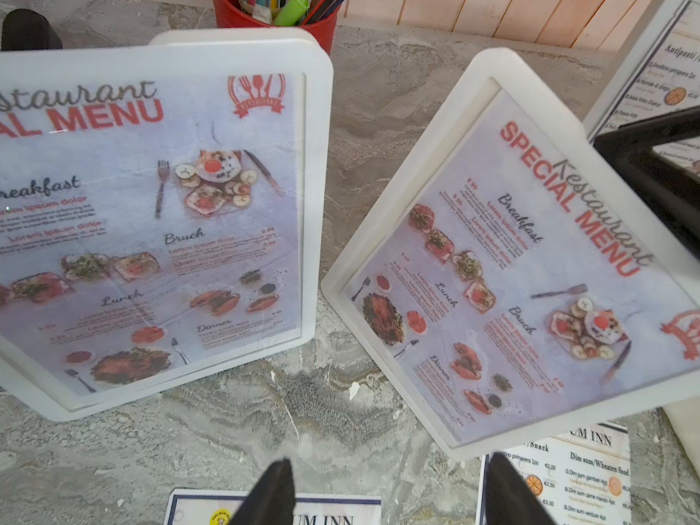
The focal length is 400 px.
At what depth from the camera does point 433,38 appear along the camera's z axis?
1.514 ft

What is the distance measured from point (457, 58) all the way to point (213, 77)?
1.323 ft

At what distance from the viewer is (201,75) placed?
136 millimetres

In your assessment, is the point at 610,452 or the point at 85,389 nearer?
the point at 85,389

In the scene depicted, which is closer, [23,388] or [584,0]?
[23,388]

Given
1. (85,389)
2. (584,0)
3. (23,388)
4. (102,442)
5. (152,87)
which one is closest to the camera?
(152,87)

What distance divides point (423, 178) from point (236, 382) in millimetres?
194

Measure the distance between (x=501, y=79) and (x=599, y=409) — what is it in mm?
162

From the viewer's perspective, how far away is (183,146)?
153 millimetres

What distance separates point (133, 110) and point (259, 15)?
0.584 ft

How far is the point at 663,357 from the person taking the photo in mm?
158

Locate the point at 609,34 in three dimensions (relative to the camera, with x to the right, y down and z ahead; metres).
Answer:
(0.380, -0.312, 0.531)

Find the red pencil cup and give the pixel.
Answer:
(273, 17)

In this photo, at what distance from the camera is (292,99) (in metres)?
0.153

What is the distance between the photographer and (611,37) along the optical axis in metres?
0.534

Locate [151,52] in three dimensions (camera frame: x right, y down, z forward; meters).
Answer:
(-0.060, -0.061, 0.127)

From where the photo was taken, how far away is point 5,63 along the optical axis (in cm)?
11.8

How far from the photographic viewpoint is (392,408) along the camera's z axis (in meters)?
0.310
